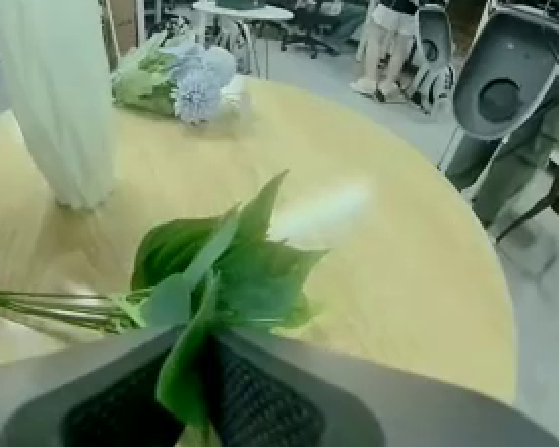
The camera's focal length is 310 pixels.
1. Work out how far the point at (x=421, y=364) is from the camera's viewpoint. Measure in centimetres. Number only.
20.3
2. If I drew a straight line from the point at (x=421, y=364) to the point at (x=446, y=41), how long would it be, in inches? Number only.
96.4
